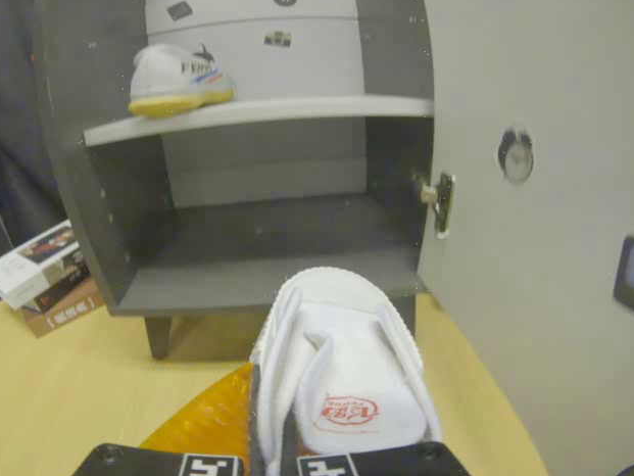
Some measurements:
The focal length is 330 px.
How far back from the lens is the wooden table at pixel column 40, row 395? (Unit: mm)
approximately 294 millimetres
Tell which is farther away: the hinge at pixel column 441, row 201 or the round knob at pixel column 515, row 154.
the hinge
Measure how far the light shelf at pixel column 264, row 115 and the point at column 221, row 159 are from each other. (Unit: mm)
approximately 289 millimetres
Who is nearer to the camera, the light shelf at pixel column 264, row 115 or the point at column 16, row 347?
the light shelf at pixel column 264, row 115
